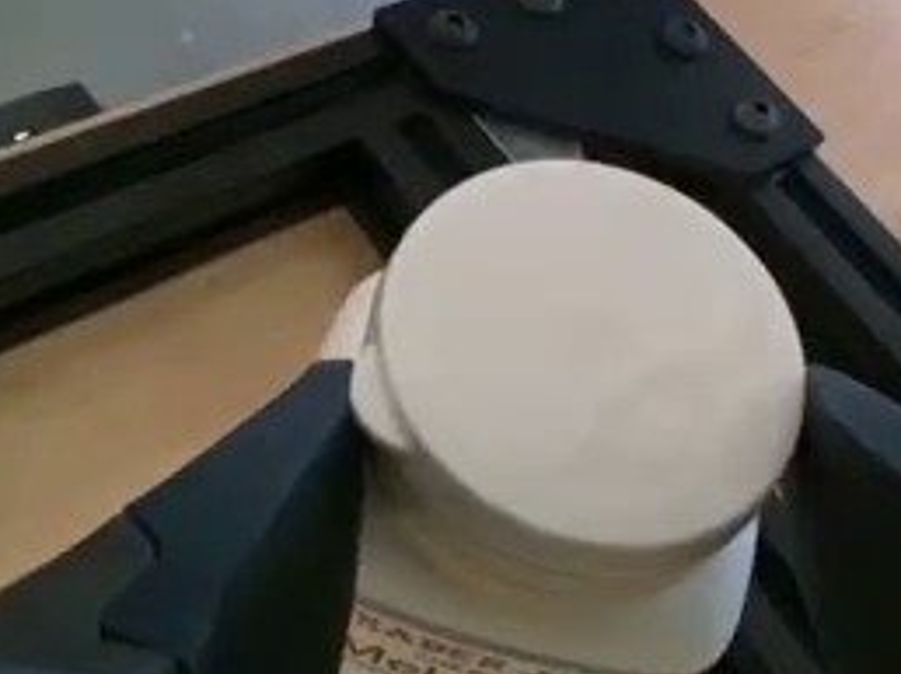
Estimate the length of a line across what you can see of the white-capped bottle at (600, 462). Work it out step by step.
Real span ≈ 3.5 cm
Endpoints: (378, 462), (787, 462)
Span in the image = 787 - 378 = 409 px
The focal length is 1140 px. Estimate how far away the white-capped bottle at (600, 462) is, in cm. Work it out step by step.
Depth = focal length · real span / span in the image = 1140 · 3.5 / 409 = 9.8 cm
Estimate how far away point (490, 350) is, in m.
0.097
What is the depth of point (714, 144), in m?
0.201
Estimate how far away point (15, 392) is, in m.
0.170
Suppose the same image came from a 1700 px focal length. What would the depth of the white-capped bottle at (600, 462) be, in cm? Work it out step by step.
Depth = focal length · real span / span in the image = 1700 · 3.5 / 409 = 14.5 cm
